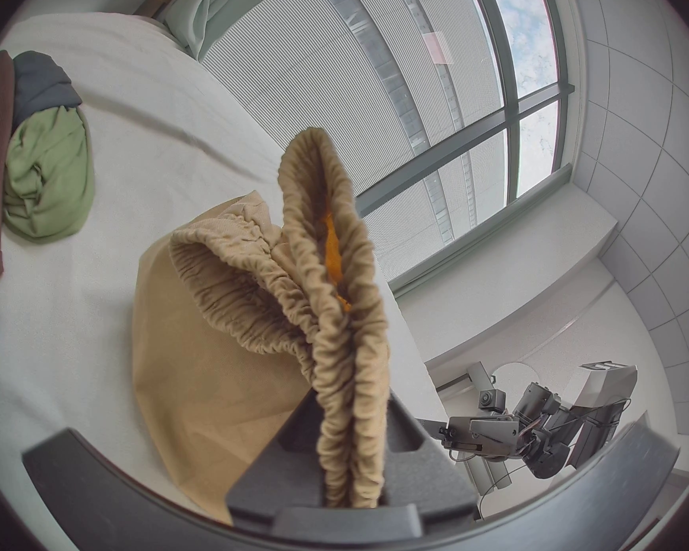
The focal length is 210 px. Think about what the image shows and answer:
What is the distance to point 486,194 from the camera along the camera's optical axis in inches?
63.44

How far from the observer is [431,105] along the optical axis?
0.99 metres

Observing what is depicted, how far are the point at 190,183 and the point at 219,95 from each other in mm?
596

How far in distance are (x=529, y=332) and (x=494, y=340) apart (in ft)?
1.48

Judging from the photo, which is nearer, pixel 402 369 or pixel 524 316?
pixel 402 369

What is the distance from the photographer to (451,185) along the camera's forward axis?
141.9cm

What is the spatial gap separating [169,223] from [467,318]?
6.982 feet

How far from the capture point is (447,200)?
1.54 meters

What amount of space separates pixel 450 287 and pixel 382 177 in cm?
126.6

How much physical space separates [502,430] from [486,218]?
7.613ft

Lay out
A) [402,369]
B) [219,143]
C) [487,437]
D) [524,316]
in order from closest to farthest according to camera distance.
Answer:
1. [487,437]
2. [219,143]
3. [402,369]
4. [524,316]

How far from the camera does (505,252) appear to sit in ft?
5.62

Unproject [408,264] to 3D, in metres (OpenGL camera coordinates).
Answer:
(0.641, 0.113, -2.016)

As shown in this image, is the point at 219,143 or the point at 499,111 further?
the point at 499,111

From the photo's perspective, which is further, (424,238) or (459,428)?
(424,238)

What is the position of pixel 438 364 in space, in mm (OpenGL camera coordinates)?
(1072, -1030, -2121)

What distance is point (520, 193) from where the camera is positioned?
178.8 cm

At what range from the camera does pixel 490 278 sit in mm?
1730

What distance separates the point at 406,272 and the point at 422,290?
26.3cm

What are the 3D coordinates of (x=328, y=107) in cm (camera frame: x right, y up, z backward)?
(-8.6, 87.5, -87.5)

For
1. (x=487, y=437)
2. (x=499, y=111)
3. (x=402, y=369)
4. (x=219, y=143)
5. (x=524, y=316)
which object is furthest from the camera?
(x=524, y=316)

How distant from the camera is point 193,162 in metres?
0.27

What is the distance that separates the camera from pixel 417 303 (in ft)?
6.66
